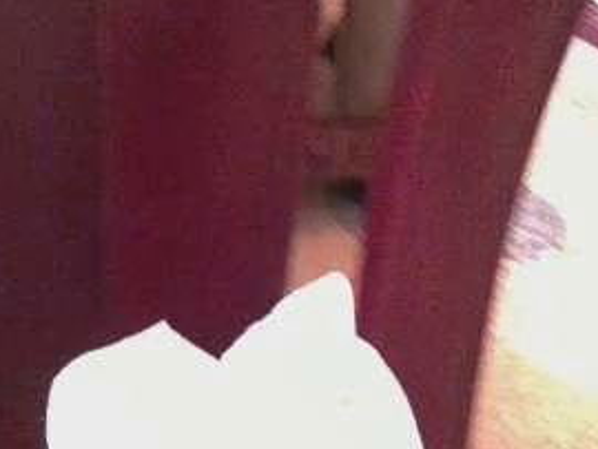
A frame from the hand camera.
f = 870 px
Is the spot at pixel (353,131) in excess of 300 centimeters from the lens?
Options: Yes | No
No
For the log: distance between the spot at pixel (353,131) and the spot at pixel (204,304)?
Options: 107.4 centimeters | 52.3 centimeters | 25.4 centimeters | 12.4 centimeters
52.3 centimeters
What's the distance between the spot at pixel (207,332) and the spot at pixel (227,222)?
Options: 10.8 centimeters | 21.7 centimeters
10.8 centimeters
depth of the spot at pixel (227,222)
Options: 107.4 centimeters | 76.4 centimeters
76.4 centimeters
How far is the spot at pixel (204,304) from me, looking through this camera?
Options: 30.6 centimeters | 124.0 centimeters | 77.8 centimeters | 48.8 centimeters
77.8 centimeters
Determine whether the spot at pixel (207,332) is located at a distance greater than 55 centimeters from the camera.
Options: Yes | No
Yes
